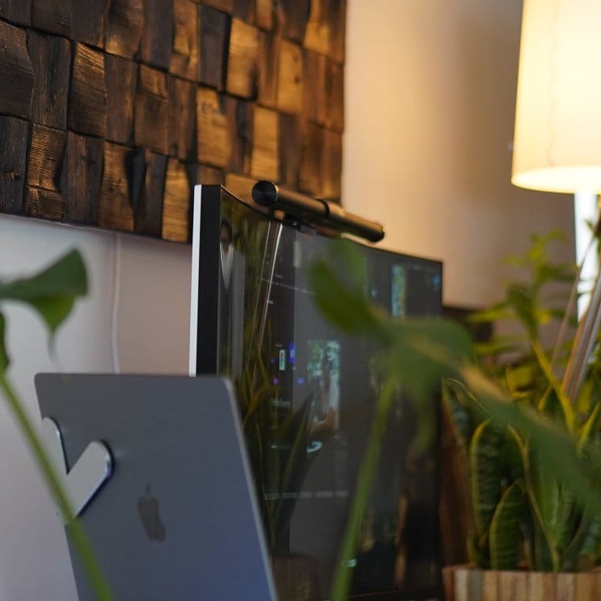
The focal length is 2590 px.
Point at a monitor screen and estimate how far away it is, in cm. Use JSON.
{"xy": [317, 402], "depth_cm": 253.4}
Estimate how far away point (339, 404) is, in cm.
258.6
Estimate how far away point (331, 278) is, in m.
1.590
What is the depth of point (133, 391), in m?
2.108
